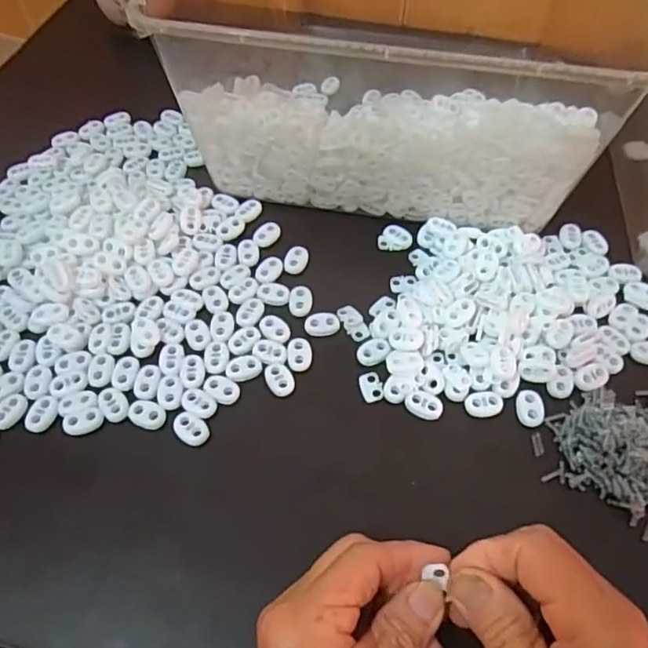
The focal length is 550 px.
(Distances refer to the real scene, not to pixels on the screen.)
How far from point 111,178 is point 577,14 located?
444 millimetres

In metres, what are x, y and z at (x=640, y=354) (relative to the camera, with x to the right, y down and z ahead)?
(0.202, 0.020, 0.353)

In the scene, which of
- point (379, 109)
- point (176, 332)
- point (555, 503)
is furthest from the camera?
point (379, 109)

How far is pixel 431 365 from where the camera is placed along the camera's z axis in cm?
34.3

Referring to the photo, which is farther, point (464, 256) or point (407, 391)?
point (464, 256)

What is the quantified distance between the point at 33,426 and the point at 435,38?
52.0 centimetres

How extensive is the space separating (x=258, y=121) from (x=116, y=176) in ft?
0.452

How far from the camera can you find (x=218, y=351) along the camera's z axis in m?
0.351

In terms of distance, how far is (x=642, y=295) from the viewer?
0.378 m

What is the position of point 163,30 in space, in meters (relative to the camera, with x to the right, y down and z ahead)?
(-0.089, -0.163, 0.307)

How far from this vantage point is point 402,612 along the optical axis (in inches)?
9.32

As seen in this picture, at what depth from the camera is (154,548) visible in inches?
11.69

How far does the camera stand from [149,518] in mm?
304

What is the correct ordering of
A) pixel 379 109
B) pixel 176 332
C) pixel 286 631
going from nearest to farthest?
pixel 286 631 → pixel 176 332 → pixel 379 109

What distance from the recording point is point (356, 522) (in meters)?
0.312

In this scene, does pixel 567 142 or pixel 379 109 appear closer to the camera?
pixel 567 142

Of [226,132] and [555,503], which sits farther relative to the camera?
[226,132]

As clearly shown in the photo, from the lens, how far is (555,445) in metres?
0.322

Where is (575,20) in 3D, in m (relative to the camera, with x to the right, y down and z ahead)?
(0.234, -0.283, 0.516)

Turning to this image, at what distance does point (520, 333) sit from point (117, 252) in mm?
274

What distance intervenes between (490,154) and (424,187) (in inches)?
2.04

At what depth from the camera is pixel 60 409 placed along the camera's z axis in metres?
0.328

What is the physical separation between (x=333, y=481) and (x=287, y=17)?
0.470 m
